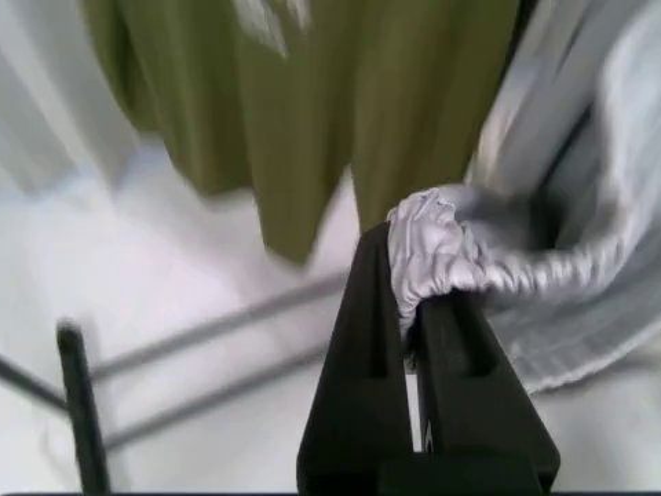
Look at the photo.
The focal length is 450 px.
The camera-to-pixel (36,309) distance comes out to 96.2 centimeters.
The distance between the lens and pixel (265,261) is 105.6 centimeters.
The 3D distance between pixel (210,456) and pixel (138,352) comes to 25.9 centimeters.
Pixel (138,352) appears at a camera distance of 92.3 centimeters.
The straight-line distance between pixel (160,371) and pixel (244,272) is 27.4 centimeters.
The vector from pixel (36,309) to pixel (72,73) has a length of 49.4 centimeters.
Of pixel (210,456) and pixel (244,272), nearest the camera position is pixel (210,456).
